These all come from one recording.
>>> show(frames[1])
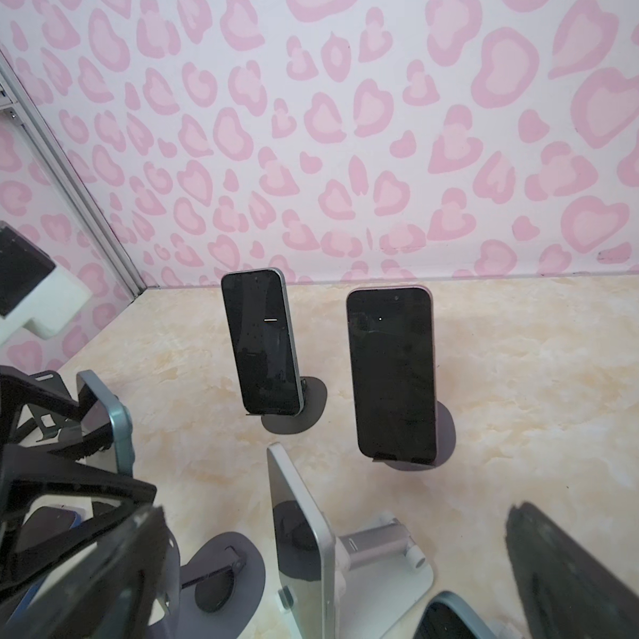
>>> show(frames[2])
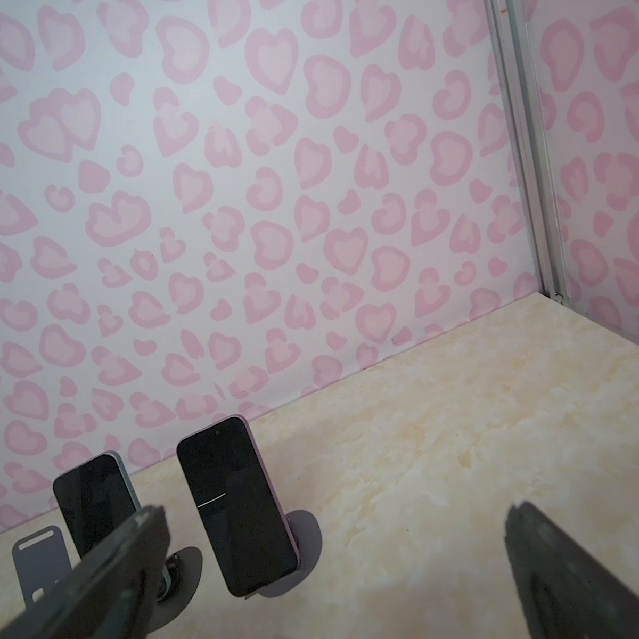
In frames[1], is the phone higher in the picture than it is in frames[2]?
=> Yes
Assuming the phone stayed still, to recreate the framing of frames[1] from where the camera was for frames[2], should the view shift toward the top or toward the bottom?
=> Toward the bottom
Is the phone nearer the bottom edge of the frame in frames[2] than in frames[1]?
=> Yes
